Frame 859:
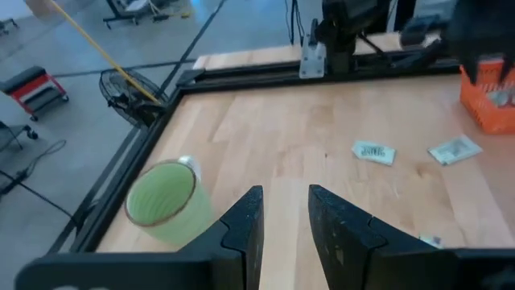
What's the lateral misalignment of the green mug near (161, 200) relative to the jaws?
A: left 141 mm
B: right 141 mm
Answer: A
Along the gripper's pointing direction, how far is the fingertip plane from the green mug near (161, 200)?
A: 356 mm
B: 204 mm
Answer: B
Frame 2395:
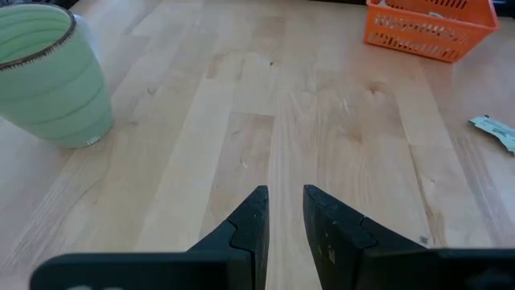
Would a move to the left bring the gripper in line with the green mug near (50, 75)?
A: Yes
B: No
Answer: A
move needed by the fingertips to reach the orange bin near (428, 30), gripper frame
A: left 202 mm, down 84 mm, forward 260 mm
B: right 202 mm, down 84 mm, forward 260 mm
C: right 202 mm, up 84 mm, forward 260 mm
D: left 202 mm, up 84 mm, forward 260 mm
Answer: C
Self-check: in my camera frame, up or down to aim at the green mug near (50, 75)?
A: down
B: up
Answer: B
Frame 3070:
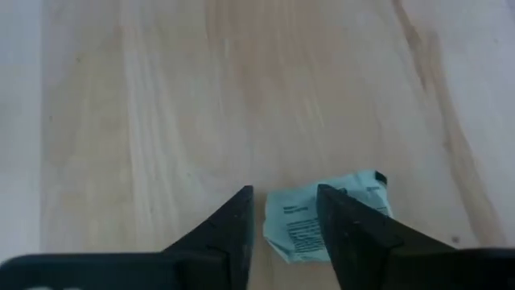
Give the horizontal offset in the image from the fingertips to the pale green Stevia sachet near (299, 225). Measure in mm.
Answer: Right 6 mm
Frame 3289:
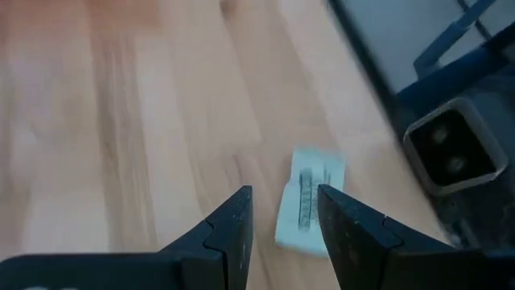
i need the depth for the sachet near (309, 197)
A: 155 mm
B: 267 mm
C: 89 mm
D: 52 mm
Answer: A
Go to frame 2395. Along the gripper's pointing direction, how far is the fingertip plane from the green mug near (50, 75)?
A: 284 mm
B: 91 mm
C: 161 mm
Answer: B
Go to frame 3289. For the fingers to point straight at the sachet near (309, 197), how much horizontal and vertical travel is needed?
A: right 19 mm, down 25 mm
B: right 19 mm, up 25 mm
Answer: A
